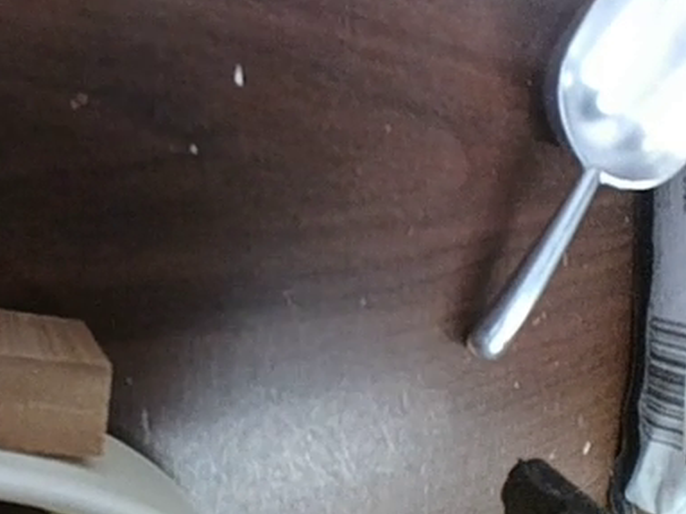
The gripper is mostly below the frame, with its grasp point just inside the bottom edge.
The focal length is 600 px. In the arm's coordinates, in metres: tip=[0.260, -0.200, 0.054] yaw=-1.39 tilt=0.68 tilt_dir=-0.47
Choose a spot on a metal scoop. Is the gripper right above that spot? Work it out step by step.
Metal scoop: pixel (638, 63)
Spot straight below the gripper: (189, 428)
Gap right in the image ≈ 0.135 m
Gap up in the image ≈ 0.100 m
Image right, in the arm's axes = (cos(yaw), sin(yaw)) = (cos(-1.39), sin(-1.39)) = (0.180, -0.984)
Image up, in the arm's axes = (-sin(yaw), cos(yaw)) = (0.984, 0.180)
Move = gap right * image right + gap up * image up = 0.135 * (0.180, -0.984) + 0.100 * (0.984, 0.180) = (0.123, -0.115) m
Goal = tip + move = (0.260, -0.200) + (0.123, -0.115) = (0.383, -0.315) m
Distance to move = sqrt(0.123^2 + (-0.115)^2) = 0.168 m
Lined up (within 0.02 m)? 0.168 >= 0.02, so no
